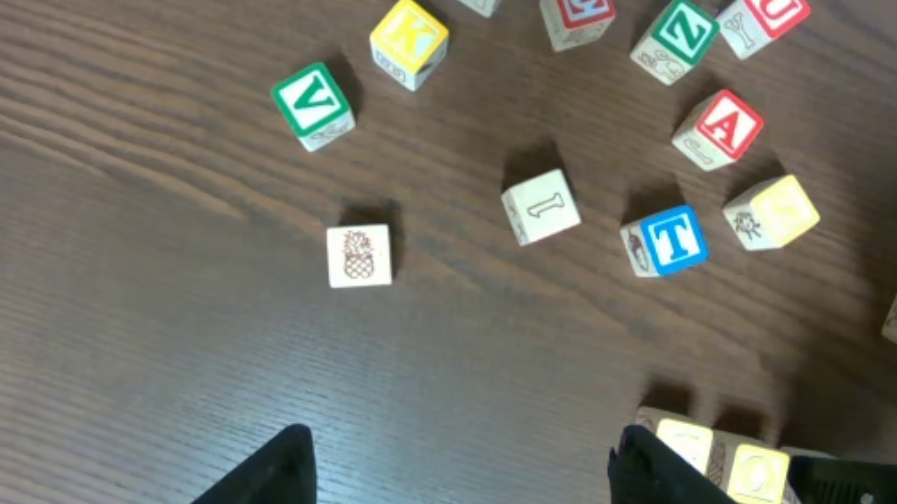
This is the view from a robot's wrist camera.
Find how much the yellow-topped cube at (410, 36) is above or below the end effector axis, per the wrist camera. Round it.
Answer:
0.04 m up in the tool frame.
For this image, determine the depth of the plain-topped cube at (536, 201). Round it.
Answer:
Roughly 0.30 m.
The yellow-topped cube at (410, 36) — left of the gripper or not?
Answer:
yes
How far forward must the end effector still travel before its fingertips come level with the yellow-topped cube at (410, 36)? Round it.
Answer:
Something like 0.24 m.
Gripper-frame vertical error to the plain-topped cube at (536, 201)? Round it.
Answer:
It's 0.03 m down in the gripper's frame.
